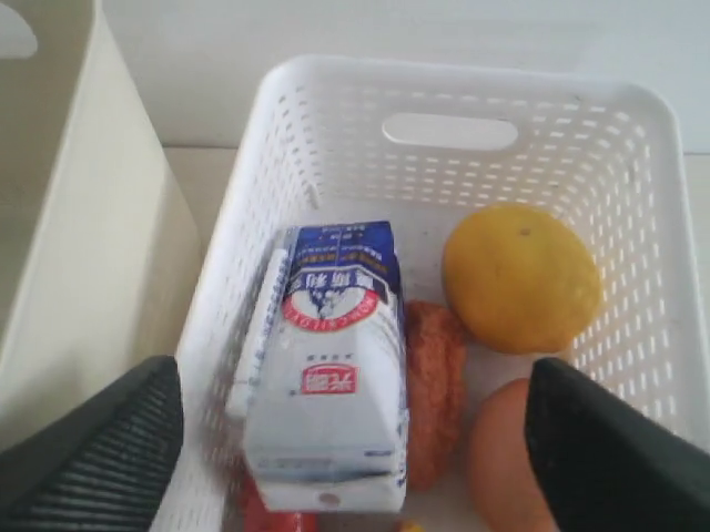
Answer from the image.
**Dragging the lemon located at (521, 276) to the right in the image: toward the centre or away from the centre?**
Away from the centre

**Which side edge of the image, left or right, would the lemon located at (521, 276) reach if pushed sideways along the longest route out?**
Left

